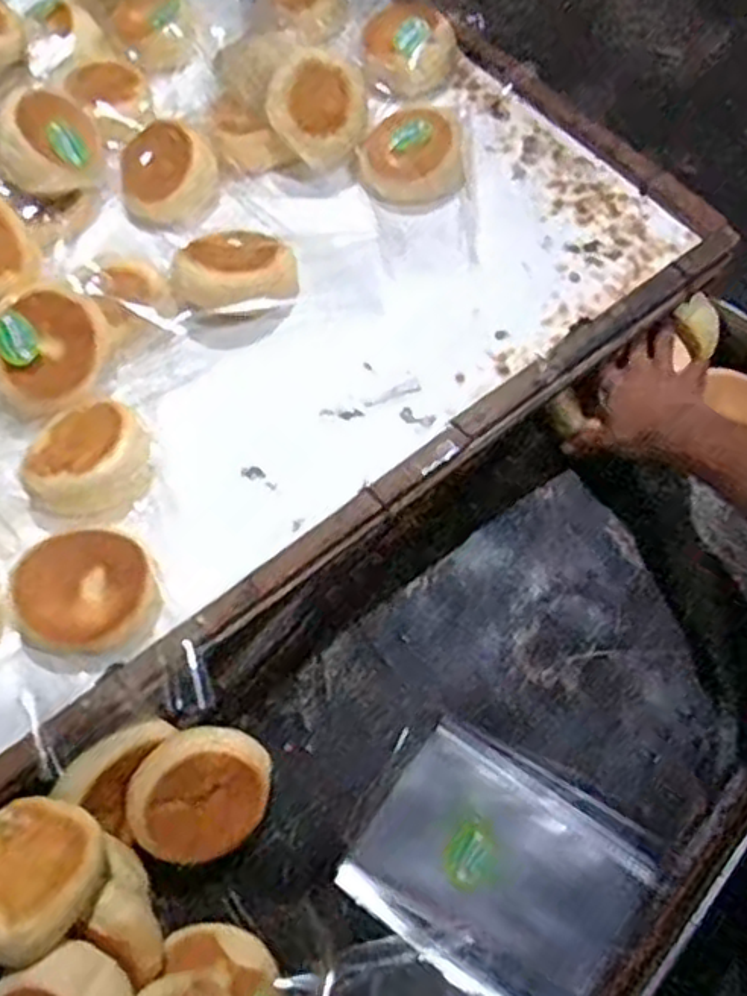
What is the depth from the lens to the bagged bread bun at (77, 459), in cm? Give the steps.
Edge pixels: (20, 467), (152, 467)
True size parallel to the image plane ≈ 9.8 cm
Size in the image = 152 - 20 = 132 px
Focal length ≈ 890 px
Depth = focal length * true size / size in the image = 890 * 9.8 / 132 = 66.1 cm
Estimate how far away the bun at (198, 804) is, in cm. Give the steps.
Edge pixels: (125, 796), (270, 796)
True size parallel to the image plane ≈ 10.1 cm
Size in the image = 270 - 125 = 145 px
Depth = focal length * true size / size in the image = 890 * 10.1 / 145 = 62.0 cm
